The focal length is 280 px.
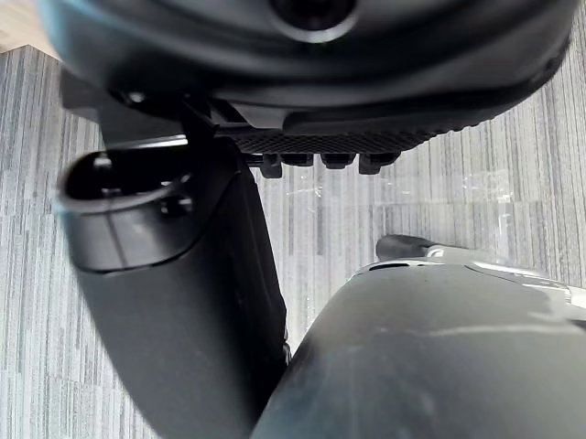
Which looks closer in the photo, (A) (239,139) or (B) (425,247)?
(A) (239,139)

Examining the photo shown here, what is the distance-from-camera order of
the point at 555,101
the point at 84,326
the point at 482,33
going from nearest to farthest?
the point at 482,33 < the point at 555,101 < the point at 84,326

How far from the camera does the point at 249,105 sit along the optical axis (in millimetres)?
54

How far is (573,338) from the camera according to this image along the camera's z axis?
0.244ft

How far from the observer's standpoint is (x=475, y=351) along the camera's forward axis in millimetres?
61

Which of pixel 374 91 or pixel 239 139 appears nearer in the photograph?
pixel 374 91

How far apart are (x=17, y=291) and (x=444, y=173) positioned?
50.00 inches

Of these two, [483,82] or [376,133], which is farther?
[376,133]

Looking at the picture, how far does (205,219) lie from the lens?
2.02 inches

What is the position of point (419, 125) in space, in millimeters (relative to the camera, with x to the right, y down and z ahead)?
(28, -23, 65)

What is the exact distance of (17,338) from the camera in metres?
0.865

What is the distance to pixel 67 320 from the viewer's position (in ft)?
2.611

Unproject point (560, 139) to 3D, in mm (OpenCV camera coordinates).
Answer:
(463, -147, 485)

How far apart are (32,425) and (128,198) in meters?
1.313

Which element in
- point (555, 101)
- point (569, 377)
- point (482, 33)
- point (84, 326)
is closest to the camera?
point (482, 33)

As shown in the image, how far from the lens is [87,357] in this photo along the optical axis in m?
0.769

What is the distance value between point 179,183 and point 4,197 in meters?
1.289

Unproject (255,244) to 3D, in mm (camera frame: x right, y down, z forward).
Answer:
(-10, 5, 64)

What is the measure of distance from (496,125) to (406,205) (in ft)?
0.706

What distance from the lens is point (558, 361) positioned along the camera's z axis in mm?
65

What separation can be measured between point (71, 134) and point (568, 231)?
1.214 metres

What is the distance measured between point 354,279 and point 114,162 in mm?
92

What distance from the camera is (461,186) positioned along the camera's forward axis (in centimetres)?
52.9
